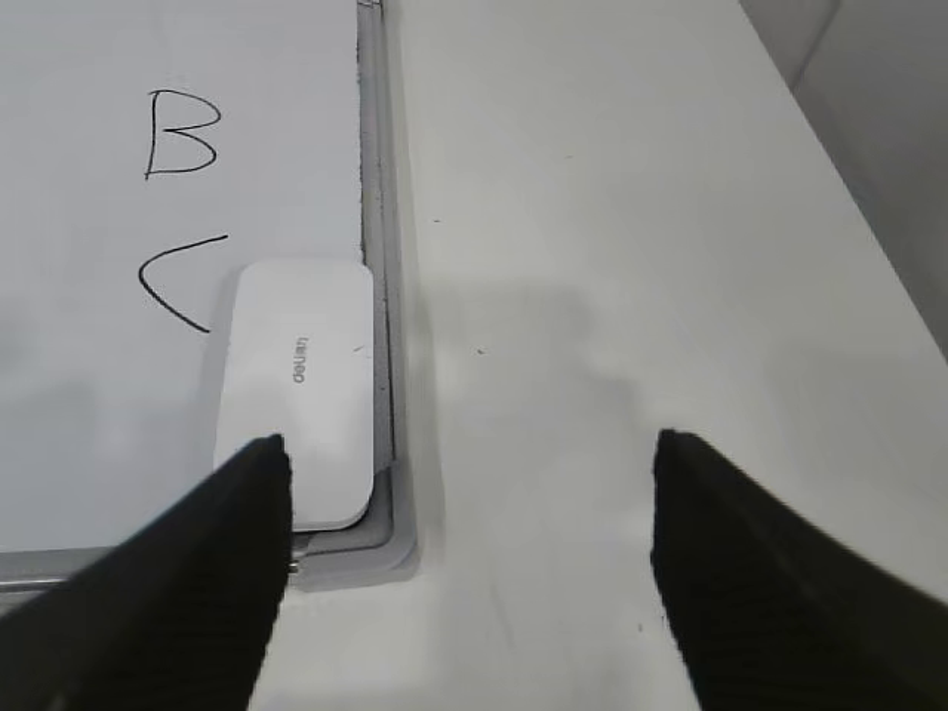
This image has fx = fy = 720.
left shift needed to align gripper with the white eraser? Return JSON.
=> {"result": true}
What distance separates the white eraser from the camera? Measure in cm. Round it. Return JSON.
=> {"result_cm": 31}
